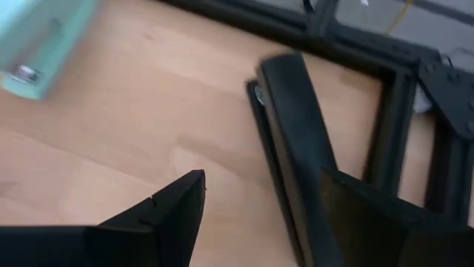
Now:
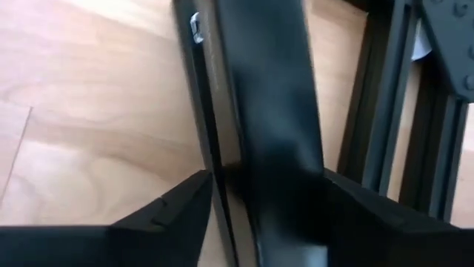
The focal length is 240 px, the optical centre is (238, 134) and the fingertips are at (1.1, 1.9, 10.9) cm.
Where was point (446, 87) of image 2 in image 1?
[452, 131]
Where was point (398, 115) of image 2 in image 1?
[403, 148]
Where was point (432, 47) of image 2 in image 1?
[432, 103]
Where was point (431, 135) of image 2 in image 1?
[442, 166]
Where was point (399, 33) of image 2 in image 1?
[403, 94]
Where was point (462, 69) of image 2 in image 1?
[463, 118]
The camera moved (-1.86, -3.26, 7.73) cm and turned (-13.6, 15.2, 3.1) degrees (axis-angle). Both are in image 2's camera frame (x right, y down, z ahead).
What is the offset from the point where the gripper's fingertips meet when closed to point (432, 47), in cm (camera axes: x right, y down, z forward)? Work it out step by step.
In image 1: (432, 103)
Lens distortion: small
Corrected for the turn = (432, 103) rotated by (13.6, -15.2, -3.1) degrees = (348, 44)
Parallax in x = 348 - 432 = -84 px
Pixels from centre = 348 - 238 = 110 px
Depth = (focal length · move right - pixels from centre · move ahead) / parallax = (240 · (-1.86) - 110 · 7.73) / (-84) = (-446.4 - 850.3) / (-84) = -1296.7 / (-84) = 15.4 cm
Right of the camera ≈ 12.7 cm
Down from the camera ≈ -5.7 cm
Offset = (right, down, depth) - fingertips = (12.7, -5.7, 15.4) - (1.1, 1.9, 10.9) = (11.6, -7.6, 4.5) cm
Between the fingers? no
